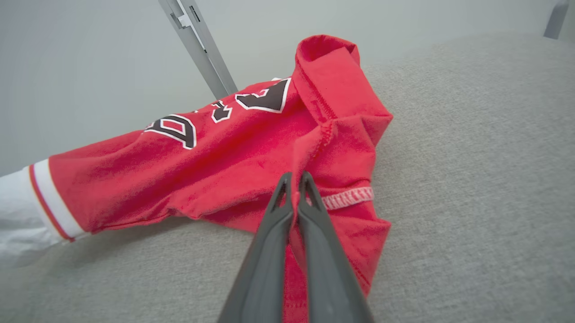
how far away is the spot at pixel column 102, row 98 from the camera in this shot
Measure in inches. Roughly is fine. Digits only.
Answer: 25
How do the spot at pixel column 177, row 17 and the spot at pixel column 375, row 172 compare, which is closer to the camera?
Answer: spot at pixel column 375, row 172
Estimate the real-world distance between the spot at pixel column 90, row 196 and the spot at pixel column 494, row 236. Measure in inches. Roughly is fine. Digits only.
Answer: 10
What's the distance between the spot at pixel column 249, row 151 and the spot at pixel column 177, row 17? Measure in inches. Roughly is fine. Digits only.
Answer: 21
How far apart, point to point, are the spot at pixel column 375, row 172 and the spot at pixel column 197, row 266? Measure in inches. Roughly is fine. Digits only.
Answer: 6
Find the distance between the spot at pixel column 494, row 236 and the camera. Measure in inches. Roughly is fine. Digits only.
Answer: 5
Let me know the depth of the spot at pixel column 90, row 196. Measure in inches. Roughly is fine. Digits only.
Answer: 6
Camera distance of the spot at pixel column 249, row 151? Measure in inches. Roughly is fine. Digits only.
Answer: 7
